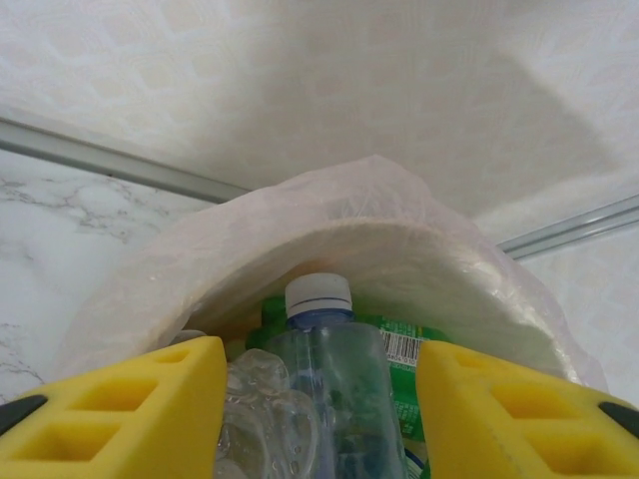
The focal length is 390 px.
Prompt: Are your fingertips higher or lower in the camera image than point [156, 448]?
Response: Higher.

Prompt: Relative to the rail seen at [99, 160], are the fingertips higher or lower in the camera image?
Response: Lower.

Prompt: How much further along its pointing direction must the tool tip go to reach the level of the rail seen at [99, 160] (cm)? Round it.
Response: 32 cm.

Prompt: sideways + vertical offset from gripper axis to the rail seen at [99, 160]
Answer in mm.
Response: Left by 234 mm, down by 55 mm.

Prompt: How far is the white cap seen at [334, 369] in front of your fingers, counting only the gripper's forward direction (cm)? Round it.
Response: 5 cm.

